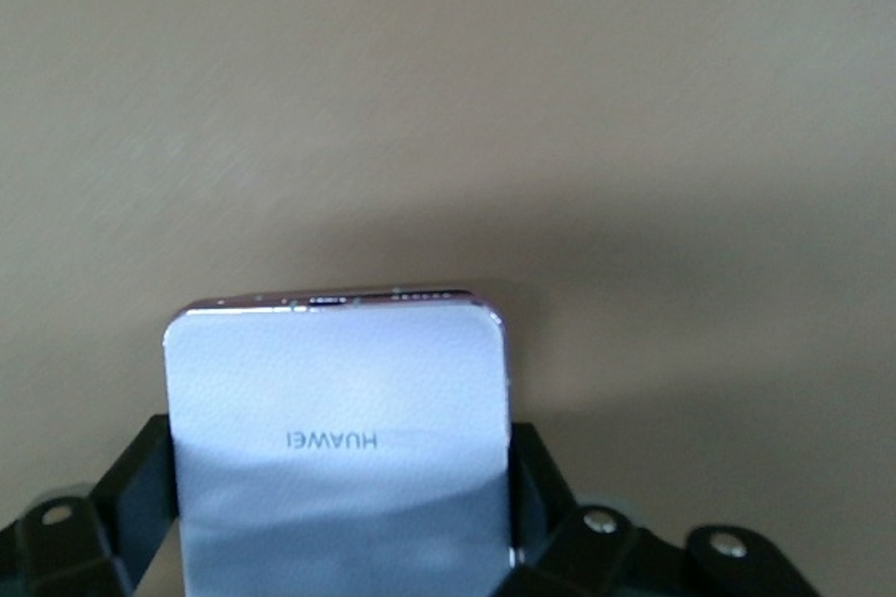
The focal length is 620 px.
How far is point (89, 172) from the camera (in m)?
0.16
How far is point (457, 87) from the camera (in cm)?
15.9
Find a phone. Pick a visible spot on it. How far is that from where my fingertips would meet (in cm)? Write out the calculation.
Where the fingertips would meet: at (350, 441), depth ≈ 16.4 cm
Phone: at (340, 420), depth ≈ 13.1 cm
Forward = object depth - fingertip depth = 13.1 - 16.4 = -3.3 cm
Right of the fingertips ≈ 0.0 cm
Down from the fingertips ≈ -1.7 cm
Total distance = √(forward² + right² + down²) = √((-3.3)² + 0.0² + (-1.7)²) = 3.7 cm
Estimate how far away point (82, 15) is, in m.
0.16
